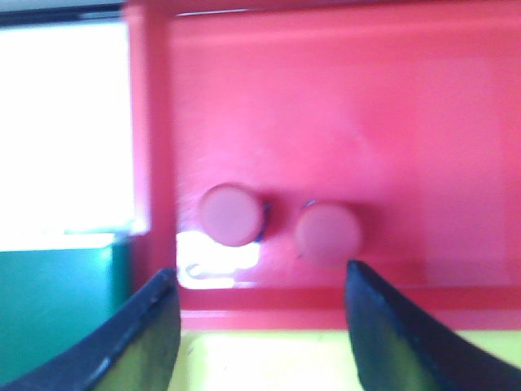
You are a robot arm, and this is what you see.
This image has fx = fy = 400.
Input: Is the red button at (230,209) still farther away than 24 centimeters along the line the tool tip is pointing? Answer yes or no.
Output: No.
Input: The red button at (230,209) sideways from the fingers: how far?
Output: Left by 0.019 meters.
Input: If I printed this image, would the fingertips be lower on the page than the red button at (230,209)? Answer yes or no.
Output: Yes.
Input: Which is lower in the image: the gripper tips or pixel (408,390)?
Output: Pixel (408,390).
